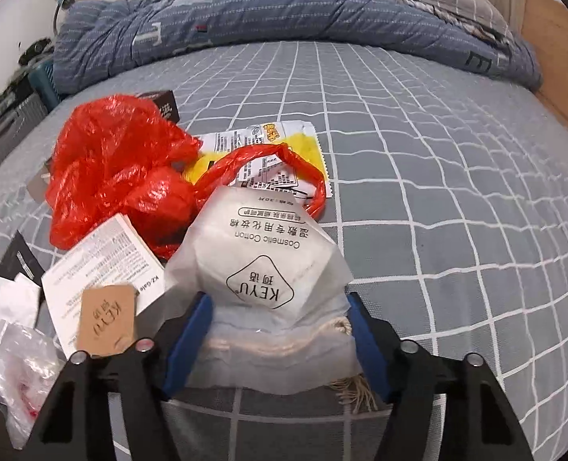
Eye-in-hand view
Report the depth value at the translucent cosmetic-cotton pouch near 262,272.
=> 98 mm
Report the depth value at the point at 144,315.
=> 87 mm
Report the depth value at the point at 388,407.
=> 81 mm
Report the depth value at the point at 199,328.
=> 87 mm
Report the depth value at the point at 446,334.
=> 101 mm
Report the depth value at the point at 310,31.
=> 534 mm
